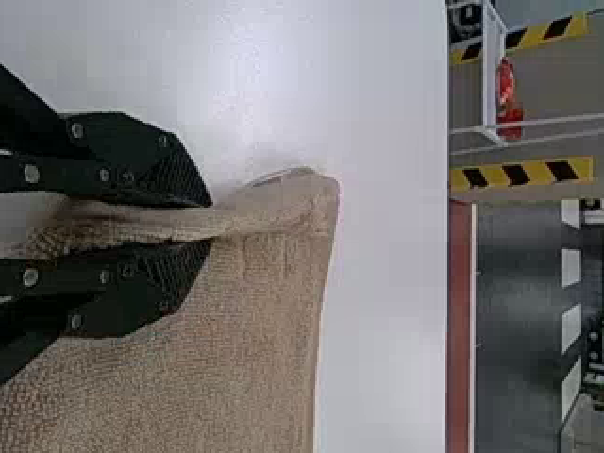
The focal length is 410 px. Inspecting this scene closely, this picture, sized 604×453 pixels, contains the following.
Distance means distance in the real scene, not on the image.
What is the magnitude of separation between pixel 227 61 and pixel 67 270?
0.14 meters

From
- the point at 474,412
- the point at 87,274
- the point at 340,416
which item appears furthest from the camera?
the point at 474,412

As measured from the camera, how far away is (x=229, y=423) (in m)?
0.22

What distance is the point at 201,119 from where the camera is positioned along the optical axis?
0.702ft

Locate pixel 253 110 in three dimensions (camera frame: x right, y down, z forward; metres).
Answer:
(-0.027, -0.067, 0.237)

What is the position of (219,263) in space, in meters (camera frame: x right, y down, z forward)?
(-0.042, 0.019, 0.218)

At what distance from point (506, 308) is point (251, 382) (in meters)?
3.21

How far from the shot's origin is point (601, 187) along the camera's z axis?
1.48 meters

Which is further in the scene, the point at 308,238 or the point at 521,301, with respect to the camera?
the point at 521,301

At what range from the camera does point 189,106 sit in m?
0.21

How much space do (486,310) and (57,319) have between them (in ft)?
9.34

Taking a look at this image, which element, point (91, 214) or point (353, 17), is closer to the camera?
point (91, 214)

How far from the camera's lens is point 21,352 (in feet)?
0.42

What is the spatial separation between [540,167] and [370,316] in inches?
59.40

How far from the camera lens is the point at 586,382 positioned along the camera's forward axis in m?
5.85

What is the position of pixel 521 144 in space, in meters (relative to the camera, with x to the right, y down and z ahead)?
(0.849, -0.318, 1.505)

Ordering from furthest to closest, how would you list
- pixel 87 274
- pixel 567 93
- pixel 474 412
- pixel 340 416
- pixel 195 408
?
pixel 474 412
pixel 567 93
pixel 340 416
pixel 195 408
pixel 87 274

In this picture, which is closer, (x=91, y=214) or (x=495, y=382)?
(x=91, y=214)

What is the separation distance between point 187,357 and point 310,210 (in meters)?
0.10

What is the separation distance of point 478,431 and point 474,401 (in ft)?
0.81

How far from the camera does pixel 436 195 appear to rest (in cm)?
39.3

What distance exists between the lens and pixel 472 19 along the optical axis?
68.35 inches

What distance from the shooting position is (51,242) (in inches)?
6.35
